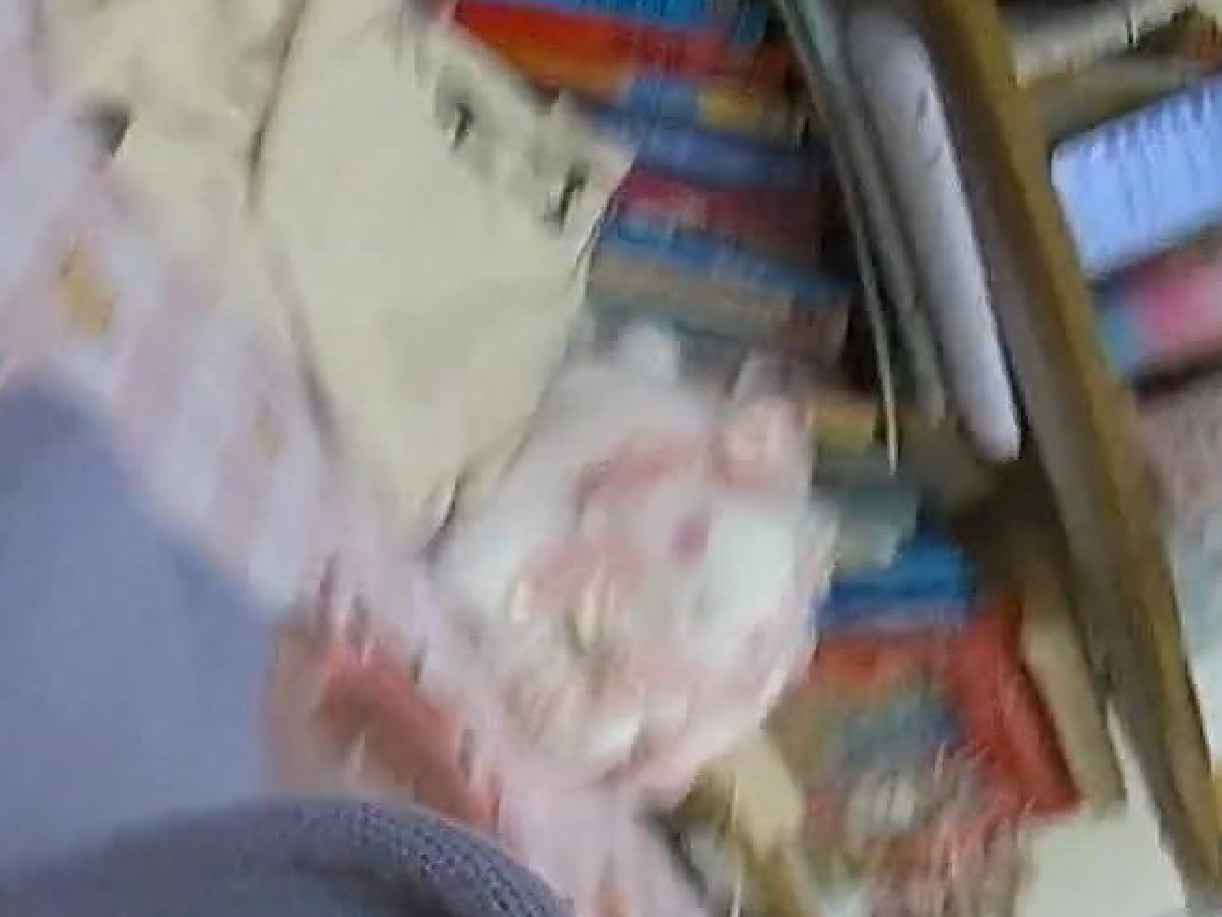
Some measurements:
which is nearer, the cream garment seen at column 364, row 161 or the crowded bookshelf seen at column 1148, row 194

cream garment

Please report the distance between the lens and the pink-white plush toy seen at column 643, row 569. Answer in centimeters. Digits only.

61.8

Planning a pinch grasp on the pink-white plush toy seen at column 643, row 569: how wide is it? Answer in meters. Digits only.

0.176

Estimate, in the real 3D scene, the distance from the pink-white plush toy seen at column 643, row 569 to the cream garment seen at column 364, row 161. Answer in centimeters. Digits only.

21.5

